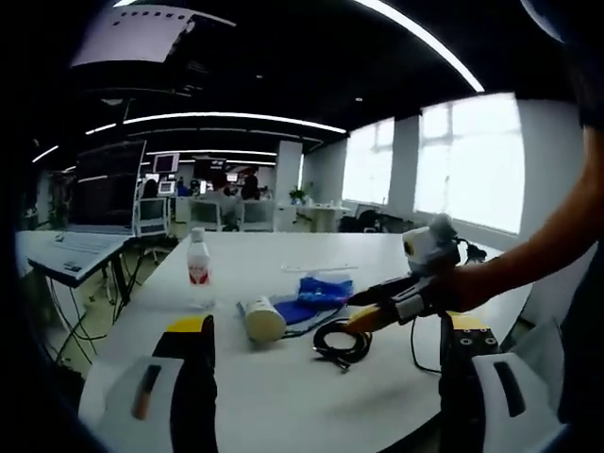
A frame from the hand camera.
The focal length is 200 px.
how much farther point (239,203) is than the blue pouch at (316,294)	6.1 ft.
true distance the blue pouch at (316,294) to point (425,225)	8.8 ft.
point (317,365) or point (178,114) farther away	Point (178,114).
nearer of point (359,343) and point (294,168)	Point (359,343).
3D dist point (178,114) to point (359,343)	15.7 ft.
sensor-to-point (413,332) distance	1.2 ft.
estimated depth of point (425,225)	8.6 ft.
